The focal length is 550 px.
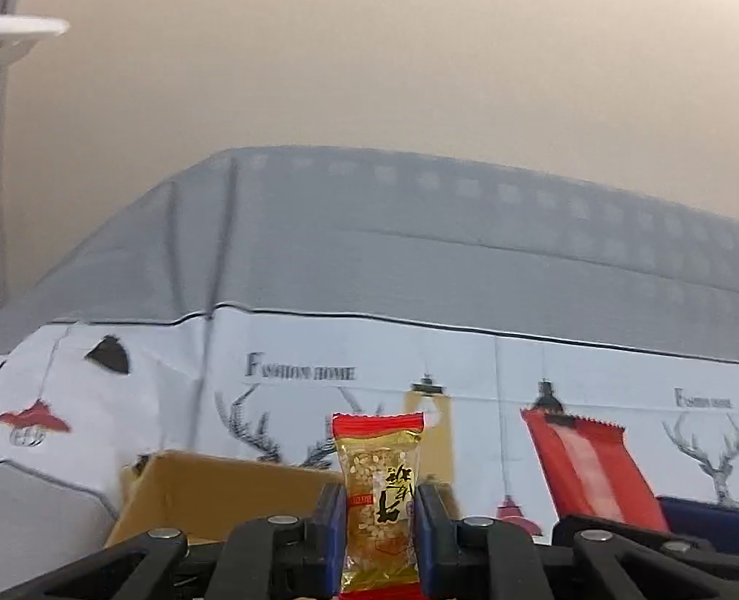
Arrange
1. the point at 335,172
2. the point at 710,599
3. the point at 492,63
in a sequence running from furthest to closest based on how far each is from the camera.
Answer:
the point at 492,63 > the point at 335,172 > the point at 710,599

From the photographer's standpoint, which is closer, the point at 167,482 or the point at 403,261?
the point at 167,482

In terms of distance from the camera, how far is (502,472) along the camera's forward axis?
0.608 meters

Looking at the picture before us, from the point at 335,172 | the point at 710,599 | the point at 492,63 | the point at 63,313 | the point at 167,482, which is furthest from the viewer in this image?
the point at 492,63

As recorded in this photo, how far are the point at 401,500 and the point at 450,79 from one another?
32.94 inches

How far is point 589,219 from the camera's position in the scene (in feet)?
2.543

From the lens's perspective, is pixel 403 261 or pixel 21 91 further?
pixel 21 91

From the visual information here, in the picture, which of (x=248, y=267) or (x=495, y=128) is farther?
(x=495, y=128)

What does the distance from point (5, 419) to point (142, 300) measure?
27.5 cm

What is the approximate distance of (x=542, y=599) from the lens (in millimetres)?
67

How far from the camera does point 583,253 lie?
2.484 ft

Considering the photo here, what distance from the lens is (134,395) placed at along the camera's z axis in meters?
0.544

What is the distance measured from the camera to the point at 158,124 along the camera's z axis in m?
0.846

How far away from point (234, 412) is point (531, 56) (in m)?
0.740

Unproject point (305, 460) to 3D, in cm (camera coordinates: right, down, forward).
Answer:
(-7.2, 17.4, 57.6)

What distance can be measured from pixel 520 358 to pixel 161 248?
0.496 metres

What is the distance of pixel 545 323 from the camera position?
0.712 m

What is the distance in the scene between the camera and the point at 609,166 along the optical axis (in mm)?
887

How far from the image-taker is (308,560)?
9.1 centimetres

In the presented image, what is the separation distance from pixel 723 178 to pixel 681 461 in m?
0.591

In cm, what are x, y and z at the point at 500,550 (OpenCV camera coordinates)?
(2.3, 4.3, 8.5)

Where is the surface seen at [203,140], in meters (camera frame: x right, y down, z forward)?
(-0.276, -0.271, 0.855)

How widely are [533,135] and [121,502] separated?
2.671 ft
